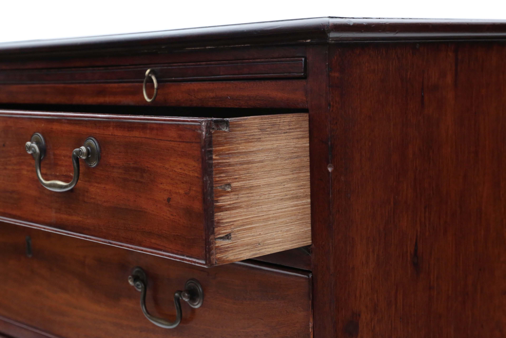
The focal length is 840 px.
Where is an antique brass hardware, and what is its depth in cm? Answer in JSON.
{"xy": [185, 295], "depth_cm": 87.6}
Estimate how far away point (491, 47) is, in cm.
88.0
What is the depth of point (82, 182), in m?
0.82
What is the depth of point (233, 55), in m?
0.81
